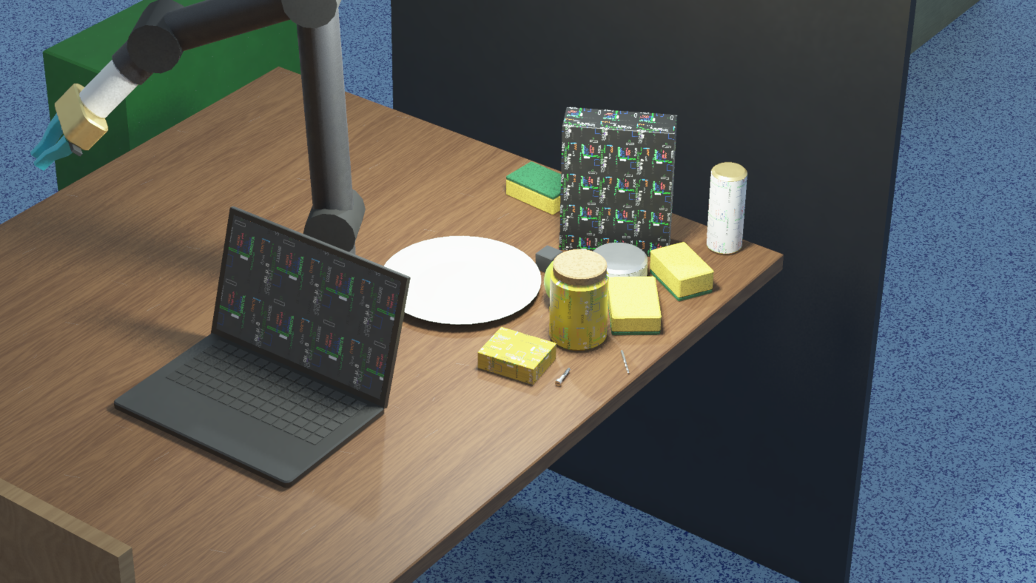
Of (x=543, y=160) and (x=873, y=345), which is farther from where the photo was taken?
(x=543, y=160)

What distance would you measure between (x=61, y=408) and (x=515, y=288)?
681mm

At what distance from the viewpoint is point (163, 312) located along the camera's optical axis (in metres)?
3.36

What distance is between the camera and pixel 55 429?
312.5 cm

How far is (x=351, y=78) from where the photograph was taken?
586.5cm

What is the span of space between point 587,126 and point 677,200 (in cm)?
65.8

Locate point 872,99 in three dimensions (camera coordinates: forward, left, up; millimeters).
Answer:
(3687, -559, 303)

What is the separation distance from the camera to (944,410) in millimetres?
4713

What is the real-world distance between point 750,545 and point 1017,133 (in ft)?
5.89

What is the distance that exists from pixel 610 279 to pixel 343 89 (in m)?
0.48

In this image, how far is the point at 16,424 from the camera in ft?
10.28

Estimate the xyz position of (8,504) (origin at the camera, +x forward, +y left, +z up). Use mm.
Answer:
(2457, 535, -224)

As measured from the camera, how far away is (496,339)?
326.7 centimetres

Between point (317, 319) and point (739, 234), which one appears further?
point (739, 234)

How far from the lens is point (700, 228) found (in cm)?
357.3

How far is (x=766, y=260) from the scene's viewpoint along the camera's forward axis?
349.7 cm

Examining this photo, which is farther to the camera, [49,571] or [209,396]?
[209,396]
